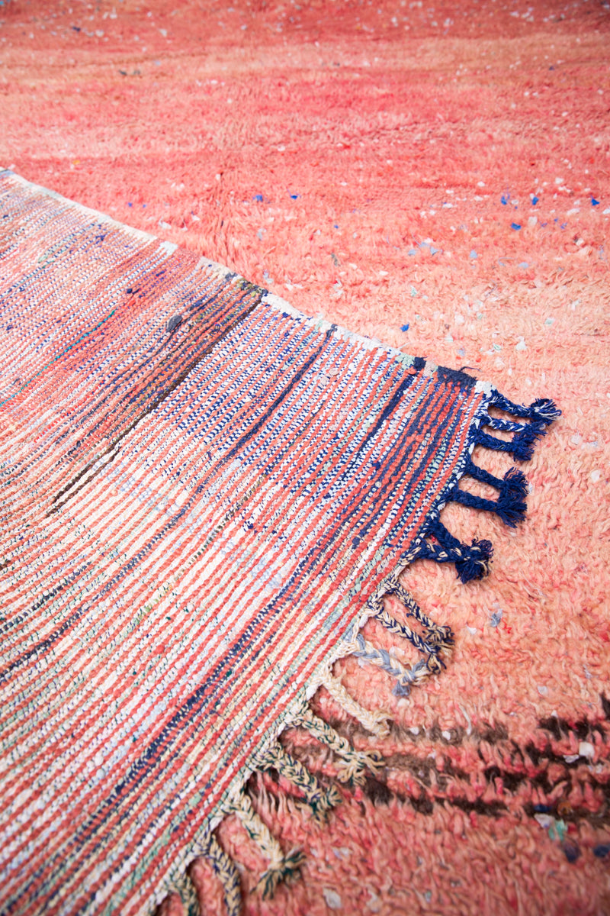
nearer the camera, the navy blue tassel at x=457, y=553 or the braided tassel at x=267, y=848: the braided tassel
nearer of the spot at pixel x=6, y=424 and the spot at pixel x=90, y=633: the spot at pixel x=90, y=633
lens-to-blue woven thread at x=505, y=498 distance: 0.675 metres
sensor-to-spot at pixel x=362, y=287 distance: 0.897 metres
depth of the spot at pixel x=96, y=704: 0.576 metres
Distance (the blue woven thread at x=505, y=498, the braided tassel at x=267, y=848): 0.416 metres
